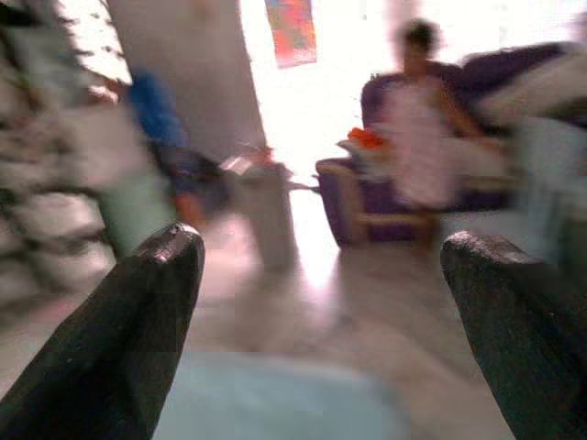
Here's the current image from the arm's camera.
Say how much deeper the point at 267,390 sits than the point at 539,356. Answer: 35 cm
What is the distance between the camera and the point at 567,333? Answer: 6 cm
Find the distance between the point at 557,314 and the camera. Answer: 6 cm
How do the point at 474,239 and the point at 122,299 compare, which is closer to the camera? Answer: The point at 122,299
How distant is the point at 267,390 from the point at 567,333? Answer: 40 cm
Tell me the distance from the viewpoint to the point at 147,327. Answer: 7 cm
